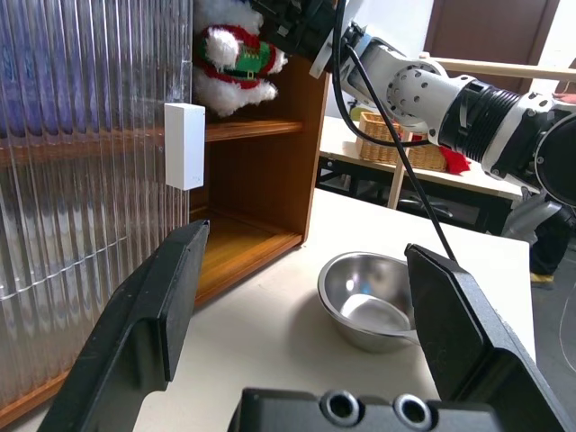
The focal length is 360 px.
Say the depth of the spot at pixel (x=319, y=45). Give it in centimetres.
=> Around 30.8cm.
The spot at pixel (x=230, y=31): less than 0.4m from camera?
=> Yes
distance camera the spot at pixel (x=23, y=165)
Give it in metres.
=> 0.187m or so.
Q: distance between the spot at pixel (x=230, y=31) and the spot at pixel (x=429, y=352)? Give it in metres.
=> ~0.300m
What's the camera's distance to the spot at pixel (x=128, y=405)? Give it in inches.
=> 2.6in or so.
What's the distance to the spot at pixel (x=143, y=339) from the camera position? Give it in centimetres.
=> 6.8cm.
